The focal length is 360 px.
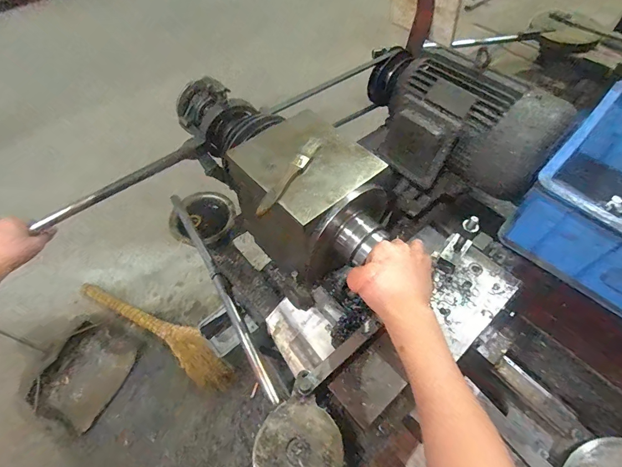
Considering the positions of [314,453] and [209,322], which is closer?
[314,453]

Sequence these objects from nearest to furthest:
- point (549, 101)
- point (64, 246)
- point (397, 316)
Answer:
point (397, 316) < point (549, 101) < point (64, 246)

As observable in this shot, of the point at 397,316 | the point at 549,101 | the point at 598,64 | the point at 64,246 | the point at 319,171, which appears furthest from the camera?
the point at 64,246

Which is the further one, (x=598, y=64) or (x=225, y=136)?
(x=598, y=64)

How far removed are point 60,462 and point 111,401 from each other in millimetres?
198

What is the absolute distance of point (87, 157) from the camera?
164.1cm

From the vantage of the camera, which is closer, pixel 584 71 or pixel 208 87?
pixel 208 87

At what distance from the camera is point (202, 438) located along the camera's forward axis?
1198 millimetres

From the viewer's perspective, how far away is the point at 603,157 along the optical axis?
654 mm

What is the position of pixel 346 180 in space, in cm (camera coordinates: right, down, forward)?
(4.8, -7.1, 47.5)

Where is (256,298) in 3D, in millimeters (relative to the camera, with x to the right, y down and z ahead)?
(-109, 128, 719)

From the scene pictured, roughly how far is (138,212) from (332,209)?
144.6cm

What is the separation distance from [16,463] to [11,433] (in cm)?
9.4

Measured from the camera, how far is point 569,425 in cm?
46.5

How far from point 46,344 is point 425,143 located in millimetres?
1493

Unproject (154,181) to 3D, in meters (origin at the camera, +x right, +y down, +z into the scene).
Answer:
(-0.702, -0.237, 1.603)

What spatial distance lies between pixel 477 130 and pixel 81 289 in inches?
63.14

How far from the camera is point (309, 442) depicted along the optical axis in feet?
1.36

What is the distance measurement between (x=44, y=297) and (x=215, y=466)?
95.3 cm

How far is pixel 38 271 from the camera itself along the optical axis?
140.4 cm

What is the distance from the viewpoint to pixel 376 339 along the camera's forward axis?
478 mm

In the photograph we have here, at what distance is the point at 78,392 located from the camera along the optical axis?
4.170 ft

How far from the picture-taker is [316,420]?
0.43 m
